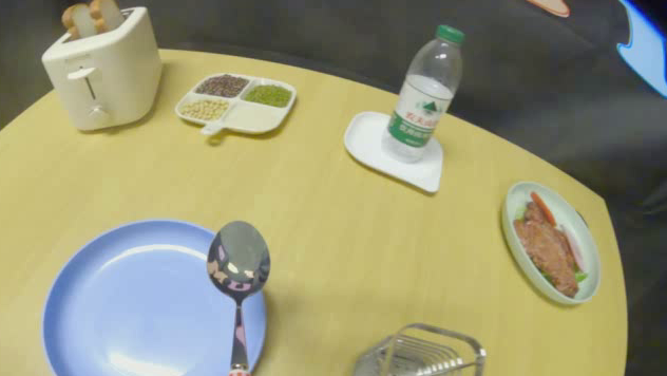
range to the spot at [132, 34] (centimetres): 37.9
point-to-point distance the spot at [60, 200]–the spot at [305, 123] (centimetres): 35.9
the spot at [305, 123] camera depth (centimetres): 50.9
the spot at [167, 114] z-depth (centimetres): 47.8
